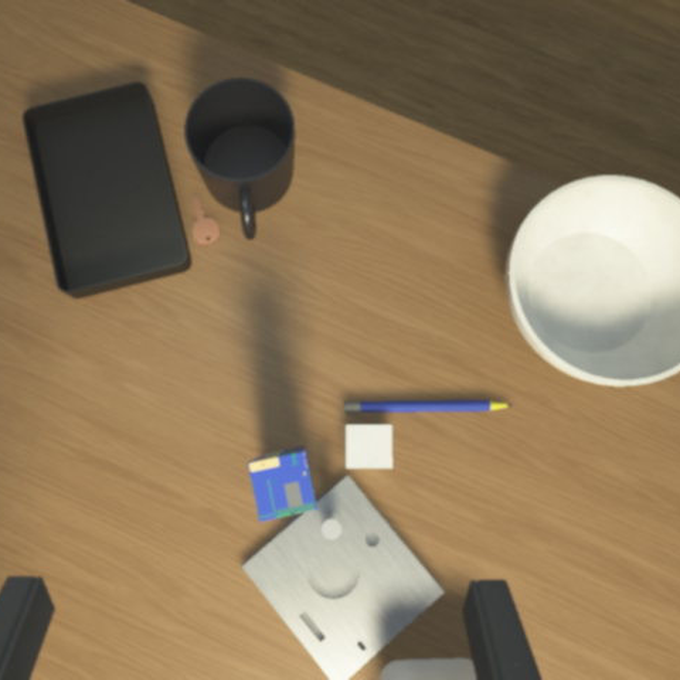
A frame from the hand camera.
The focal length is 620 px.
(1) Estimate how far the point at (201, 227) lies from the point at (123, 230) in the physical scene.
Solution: 7.2 centimetres.
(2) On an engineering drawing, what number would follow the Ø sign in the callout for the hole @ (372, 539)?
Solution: 1.2 centimetres.
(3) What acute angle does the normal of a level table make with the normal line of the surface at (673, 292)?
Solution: 45 deg.
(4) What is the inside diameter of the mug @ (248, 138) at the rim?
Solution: 8.5 centimetres.
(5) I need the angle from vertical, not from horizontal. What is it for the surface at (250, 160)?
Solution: 90 deg.
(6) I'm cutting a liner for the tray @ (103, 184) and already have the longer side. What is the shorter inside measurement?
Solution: 11.2 centimetres.
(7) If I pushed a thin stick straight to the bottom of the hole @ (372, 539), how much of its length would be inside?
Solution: 0.5 centimetres.
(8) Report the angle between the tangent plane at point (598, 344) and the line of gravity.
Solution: 88 deg.
